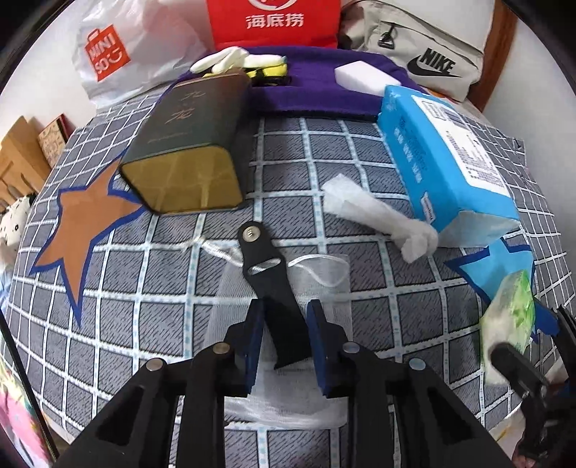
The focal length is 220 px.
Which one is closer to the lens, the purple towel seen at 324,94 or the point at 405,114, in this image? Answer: The point at 405,114 is in front.
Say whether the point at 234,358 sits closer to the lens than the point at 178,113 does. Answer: Yes.
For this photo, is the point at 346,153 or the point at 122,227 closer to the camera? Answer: The point at 122,227 is closer to the camera.
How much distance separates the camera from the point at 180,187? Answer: It's roughly 12.9 centimetres from the lens.
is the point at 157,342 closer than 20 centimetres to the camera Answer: Yes.
